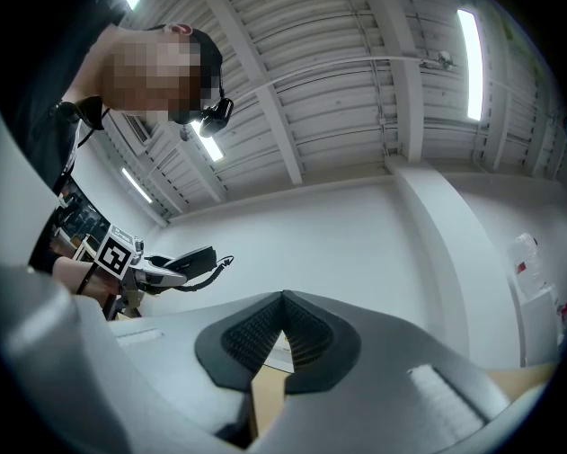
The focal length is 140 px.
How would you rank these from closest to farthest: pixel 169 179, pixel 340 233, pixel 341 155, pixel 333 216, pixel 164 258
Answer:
1. pixel 164 258
2. pixel 340 233
3. pixel 333 216
4. pixel 341 155
5. pixel 169 179

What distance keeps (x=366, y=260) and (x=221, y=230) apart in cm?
197.0

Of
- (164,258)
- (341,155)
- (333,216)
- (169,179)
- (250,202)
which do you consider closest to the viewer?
(164,258)

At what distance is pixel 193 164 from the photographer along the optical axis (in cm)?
181.2

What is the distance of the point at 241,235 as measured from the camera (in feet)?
5.848

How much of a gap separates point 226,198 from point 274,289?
6.351 feet

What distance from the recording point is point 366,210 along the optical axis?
1277 millimetres

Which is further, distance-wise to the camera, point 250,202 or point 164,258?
point 250,202

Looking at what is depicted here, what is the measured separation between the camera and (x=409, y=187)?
99.7 cm

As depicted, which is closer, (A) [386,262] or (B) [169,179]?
(A) [386,262]

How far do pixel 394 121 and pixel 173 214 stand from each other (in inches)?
203.27

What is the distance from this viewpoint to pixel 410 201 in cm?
102.0

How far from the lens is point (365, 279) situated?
903 mm

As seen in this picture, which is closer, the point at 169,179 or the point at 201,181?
the point at 201,181

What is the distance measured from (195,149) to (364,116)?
2.446 m

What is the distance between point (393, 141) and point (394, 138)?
0.036m

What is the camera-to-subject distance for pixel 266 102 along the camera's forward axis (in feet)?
3.641

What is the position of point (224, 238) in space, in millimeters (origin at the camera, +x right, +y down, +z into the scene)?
(-869, 171, 1894)

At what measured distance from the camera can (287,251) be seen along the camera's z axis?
1.353m

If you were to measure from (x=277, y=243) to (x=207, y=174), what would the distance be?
1727 mm

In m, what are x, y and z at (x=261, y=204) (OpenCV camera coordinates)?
(-0.346, -0.346, 2.053)

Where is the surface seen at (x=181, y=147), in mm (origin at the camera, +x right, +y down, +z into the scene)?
(-1552, -1195, 1597)

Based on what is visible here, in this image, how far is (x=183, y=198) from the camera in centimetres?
291.8
